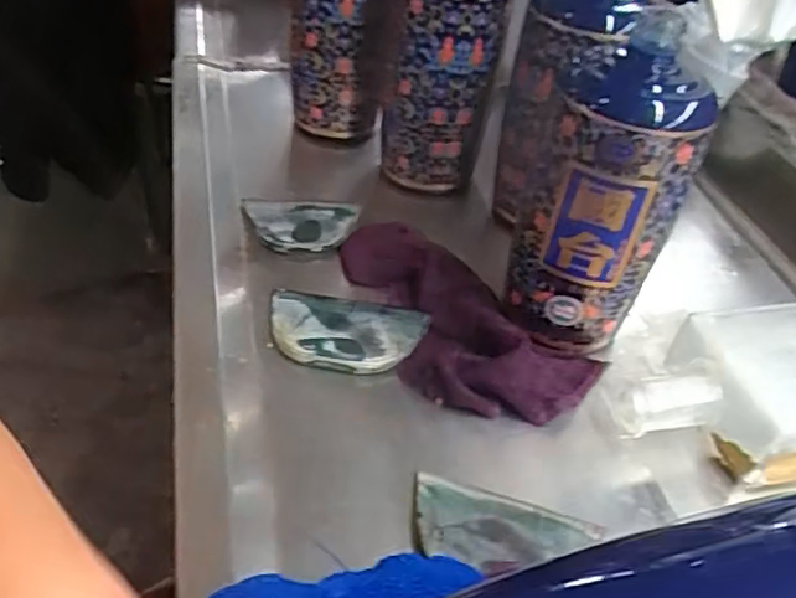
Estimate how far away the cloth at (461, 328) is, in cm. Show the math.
Edges: (340, 246), (569, 410)
True span ≈ 16.6 cm
Apparent span = √((569 - 340)² + (410 - 246)²) = 282 px
Focal length ≈ 740 px
Distance = focal length · true span / apparent span = 740 · 16.6 / 282 = 43.6 cm
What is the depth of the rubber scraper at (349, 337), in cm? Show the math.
Edges: (269, 310), (426, 333)
True span ≈ 9.3 cm
Apparent span = √((426 - 269)² + (333 - 310)²) = 159 px
Distance = focal length · true span / apparent span = 740 · 9.3 / 159 = 43.3 cm
